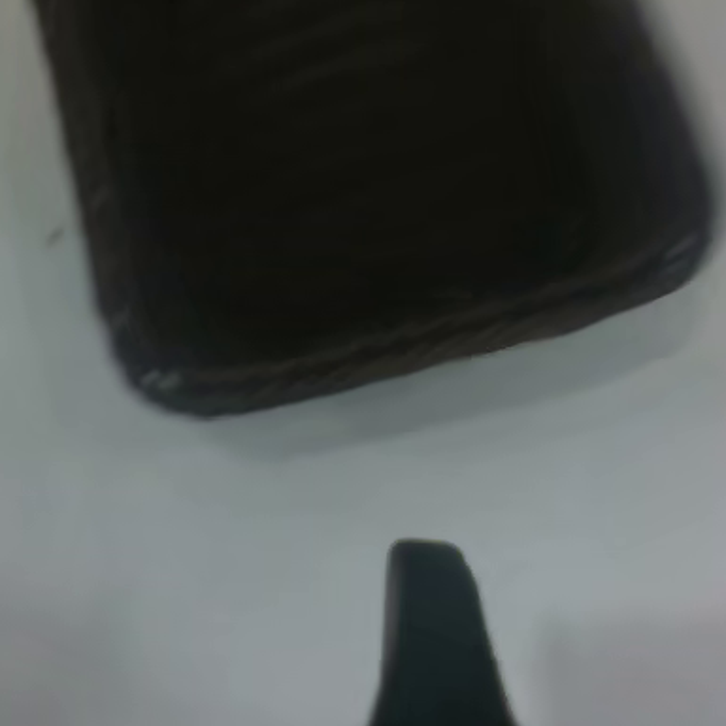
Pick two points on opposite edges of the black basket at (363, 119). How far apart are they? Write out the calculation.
Actual size: about 18.4 cm
Edges: (68, 157), (651, 34)
Size in the image = sqrt((651 - 68)^2 + (157 - 34)^2) = 596 px
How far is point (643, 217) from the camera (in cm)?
33.9
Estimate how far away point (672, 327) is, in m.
0.42
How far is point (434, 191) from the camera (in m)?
0.44
